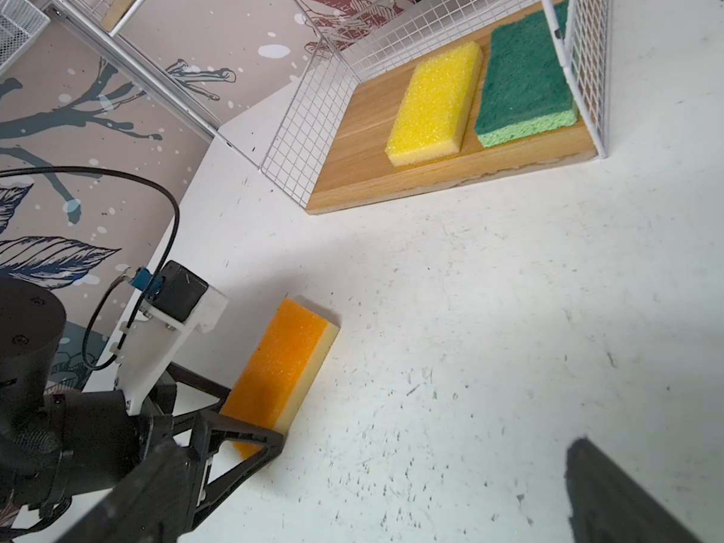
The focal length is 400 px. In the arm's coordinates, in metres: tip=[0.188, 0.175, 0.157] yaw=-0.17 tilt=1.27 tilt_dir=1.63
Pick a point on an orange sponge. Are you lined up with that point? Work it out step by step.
Orange sponge: pixel (275, 381)
Where the gripper would land if it went straight down: (562, 535)
Error right in the picture ≈ -0.197 m
Error up in the picture ≈ 0.112 m
Picture right, in the arm's axes = (cos(yaw), sin(yaw)) = (cos(-0.17), sin(-0.17)) = (0.986, -0.169)
Picture up, in the arm's axes = (-sin(yaw), cos(yaw)) = (0.169, 0.986)
Move = error right × picture right + error up × picture up = -0.197 × (0.986, -0.169) + 0.112 × (0.169, 0.986) = (-0.175, 0.144) m
Target = tip + move = (0.188, 0.175) + (-0.175, 0.144) = (0.013, 0.319) m
Length of the move = √((-0.175)² + 0.144²) = 0.227 m
Lined up (within 0.02 m)? 0.227 ≥ 0.02, so no
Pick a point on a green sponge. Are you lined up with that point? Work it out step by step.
Green sponge: pixel (527, 99)
Where the gripper would land if it went straight down: (562, 535)
Error right in the picture ≈ 0.061 m (as if seen from straight overhead; perspective puts the point's pixel left of the landing spot)
Error up in the picture ≈ 0.233 m
Picture right, in the arm's axes = (cos(yaw), sin(yaw)) = (cos(-0.17), sin(-0.17)) = (0.986, -0.169)
Picture up, in the arm's axes = (-sin(yaw), cos(yaw)) = (0.169, 0.986)
Move = error right × picture right + error up × picture up = 0.061 × (0.986, -0.169) + 0.233 × (0.169, 0.986) = (0.100, 0.219) m
Target = tip + move = (0.188, 0.175) + (0.100, 0.219) = (0.288, 0.394) m
Length of the move = √(0.100² + 0.219²) = 0.241 m
Lined up (within 0.02 m)? 0.241 ≥ 0.02, so no
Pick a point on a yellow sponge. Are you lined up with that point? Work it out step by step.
Yellow sponge: pixel (431, 121)
Where the gripper would land if it went straight down: (562, 535)
Error right in the picture ≈ -0.015 m
Error up in the picture ≈ 0.274 m
Picture right, in the arm's axes = (cos(yaw), sin(yaw)) = (cos(-0.17), sin(-0.17)) = (0.986, -0.169)
Picture up, in the arm's axes = (-sin(yaw), cos(yaw)) = (0.169, 0.986)
Move = error right × picture right + error up × picture up = -0.015 × (0.986, -0.169) + 0.274 × (0.169, 0.986) = (0.032, 0.273) m
Target = tip + move = (0.188, 0.175) + (0.032, 0.273) = (0.220, 0.448) m
Length of the move = √(0.032² + 0.273²) = 0.275 m
Lined up (within 0.02 m)? 0.275 ≥ 0.02, so no
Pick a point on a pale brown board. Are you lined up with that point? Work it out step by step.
Pale brown board: pixel (359, 179)
Where the gripper would land if it went straight down: (562, 535)
Error right in the picture ≈ -0.109 m
Error up in the picture ≈ 0.286 m
Picture right, in the arm's axes = (cos(yaw), sin(yaw)) = (cos(-0.17), sin(-0.17)) = (0.986, -0.169)
Picture up, in the arm's axes = (-sin(yaw), cos(yaw)) = (0.169, 0.986)
Move = error right × picture right + error up × picture up = -0.109 × (0.986, -0.169) + 0.286 × (0.169, 0.986) = (-0.059, 0.300) m
Target = tip + move = (0.188, 0.175) + (-0.059, 0.300) = (0.129, 0.475) m
Length of the move = √((-0.059)² + 0.300²) = 0.306 m
Lined up (within 0.02 m)? 0.306 ≥ 0.02, so no
